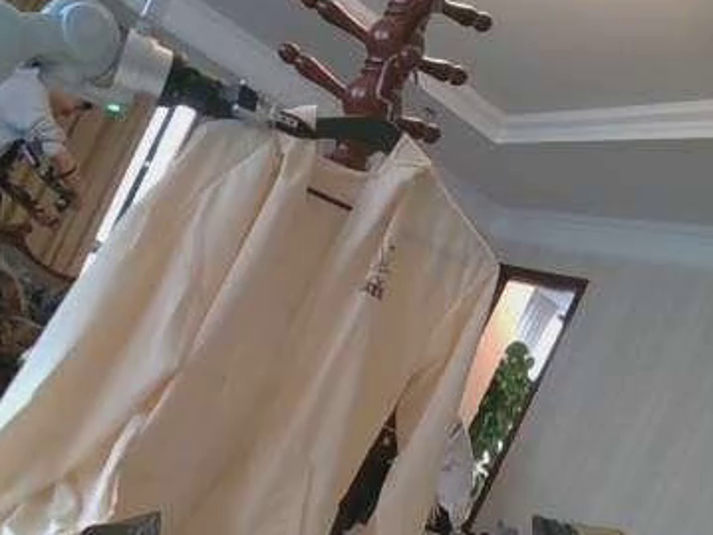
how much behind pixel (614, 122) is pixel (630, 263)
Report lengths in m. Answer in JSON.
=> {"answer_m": 0.91}
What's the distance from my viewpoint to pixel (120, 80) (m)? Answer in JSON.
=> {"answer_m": 0.88}
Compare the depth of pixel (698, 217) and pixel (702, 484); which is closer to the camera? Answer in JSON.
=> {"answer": "pixel (702, 484)"}
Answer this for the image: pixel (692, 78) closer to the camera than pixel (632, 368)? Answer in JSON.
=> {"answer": true}
